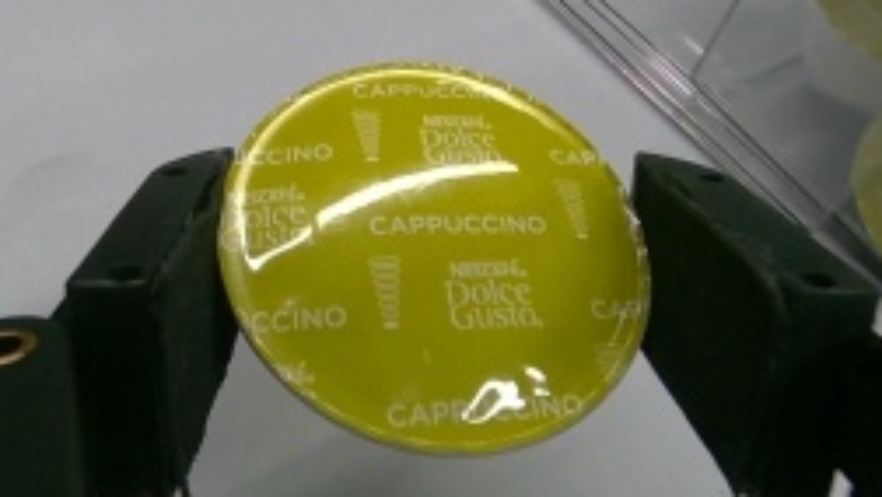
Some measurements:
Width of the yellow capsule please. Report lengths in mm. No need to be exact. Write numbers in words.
fifty-one millimetres
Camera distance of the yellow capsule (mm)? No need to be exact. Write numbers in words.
ninety-one millimetres
